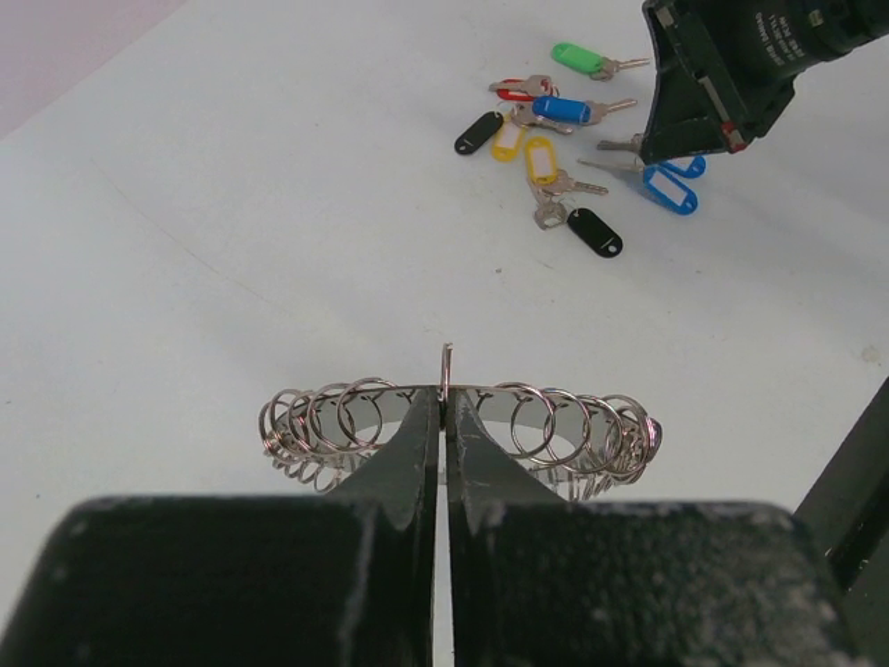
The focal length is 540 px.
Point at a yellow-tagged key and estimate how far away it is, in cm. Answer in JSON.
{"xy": [542, 163], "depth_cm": 43.1}
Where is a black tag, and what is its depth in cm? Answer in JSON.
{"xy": [489, 124], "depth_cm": 44.7}
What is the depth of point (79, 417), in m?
0.389
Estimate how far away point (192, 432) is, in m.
0.377
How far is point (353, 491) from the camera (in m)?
0.080
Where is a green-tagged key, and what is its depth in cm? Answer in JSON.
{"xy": [585, 61], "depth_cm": 46.5}
